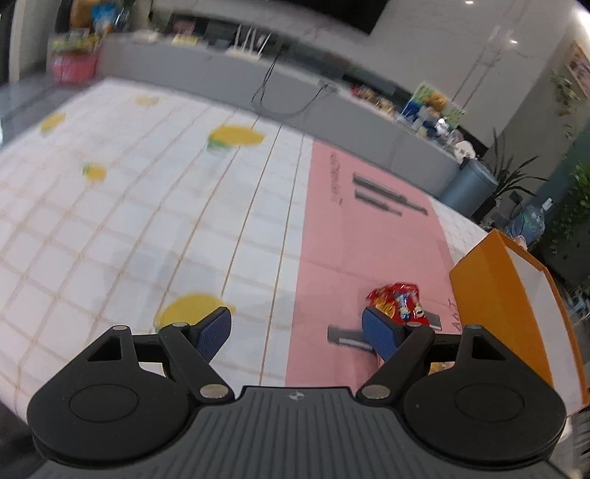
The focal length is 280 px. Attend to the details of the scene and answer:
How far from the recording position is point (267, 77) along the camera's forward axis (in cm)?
121.5

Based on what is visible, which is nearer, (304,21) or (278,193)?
(278,193)

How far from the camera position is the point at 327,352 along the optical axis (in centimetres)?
23.9

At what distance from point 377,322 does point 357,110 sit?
1.422m

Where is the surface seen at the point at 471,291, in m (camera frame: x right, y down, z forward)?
(0.251, 0.065, 0.334)

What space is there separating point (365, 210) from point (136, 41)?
160.6cm

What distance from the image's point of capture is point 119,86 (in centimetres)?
41.5

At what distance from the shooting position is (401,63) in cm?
125.9

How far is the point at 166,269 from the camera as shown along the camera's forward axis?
23.0 centimetres

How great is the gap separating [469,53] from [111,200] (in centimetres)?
186.5

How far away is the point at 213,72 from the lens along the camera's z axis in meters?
1.196

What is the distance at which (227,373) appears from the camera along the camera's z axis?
0.195m

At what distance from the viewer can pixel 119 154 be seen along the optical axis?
29.5 cm

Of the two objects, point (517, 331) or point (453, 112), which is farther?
point (453, 112)

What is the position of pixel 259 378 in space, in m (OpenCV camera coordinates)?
(-0.030, 0.106, 0.201)

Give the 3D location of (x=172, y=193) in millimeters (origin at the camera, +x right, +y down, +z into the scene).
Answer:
(-142, -61, 290)

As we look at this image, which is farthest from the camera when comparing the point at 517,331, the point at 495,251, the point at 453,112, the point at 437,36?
the point at 453,112

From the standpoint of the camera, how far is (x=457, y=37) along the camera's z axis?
1.038 metres

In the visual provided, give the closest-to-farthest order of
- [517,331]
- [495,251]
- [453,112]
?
[517,331] → [495,251] → [453,112]

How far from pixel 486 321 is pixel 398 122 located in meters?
1.358

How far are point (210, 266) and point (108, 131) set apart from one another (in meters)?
0.284

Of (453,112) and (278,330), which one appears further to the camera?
(453,112)

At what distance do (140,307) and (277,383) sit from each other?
0.129 meters
